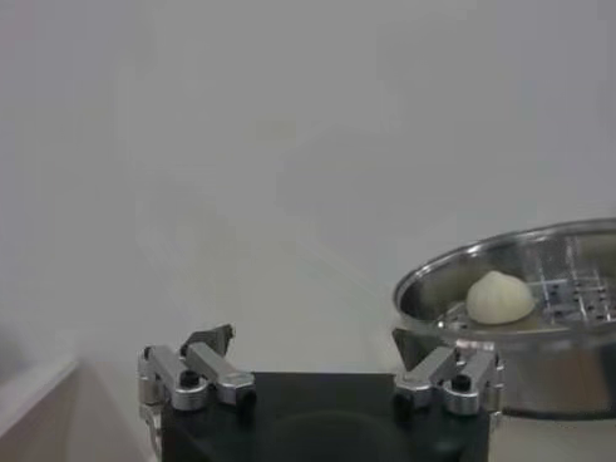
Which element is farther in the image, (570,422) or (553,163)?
(553,163)

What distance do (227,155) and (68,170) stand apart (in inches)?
10.18

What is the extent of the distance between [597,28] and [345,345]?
648mm

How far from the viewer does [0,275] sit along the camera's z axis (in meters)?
0.67

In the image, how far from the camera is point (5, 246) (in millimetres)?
662

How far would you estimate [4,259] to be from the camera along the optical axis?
66.4cm

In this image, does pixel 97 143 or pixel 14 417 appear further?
pixel 97 143

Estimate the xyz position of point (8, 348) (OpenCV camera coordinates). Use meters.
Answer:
(-0.511, 0.200, 0.683)

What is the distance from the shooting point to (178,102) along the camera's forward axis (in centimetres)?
64.8

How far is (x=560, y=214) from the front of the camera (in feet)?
2.28

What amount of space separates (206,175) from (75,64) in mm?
264

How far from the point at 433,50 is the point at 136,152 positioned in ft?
1.64

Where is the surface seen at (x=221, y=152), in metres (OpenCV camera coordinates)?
(-0.139, -0.126, 0.660)

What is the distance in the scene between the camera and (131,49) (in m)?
0.64

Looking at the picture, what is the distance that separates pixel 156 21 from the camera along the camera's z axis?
632 mm

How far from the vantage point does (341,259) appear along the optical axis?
692mm

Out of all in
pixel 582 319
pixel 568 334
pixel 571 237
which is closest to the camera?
pixel 568 334

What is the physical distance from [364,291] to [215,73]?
429 mm

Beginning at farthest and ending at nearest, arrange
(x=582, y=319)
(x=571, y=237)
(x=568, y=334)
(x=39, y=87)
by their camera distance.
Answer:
1. (x=39, y=87)
2. (x=571, y=237)
3. (x=582, y=319)
4. (x=568, y=334)

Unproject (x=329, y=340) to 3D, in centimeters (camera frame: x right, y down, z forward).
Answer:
(3.6, 18.9, 71.1)

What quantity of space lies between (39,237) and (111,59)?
311 mm

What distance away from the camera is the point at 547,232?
52.6 cm

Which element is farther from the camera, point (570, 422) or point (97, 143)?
point (97, 143)
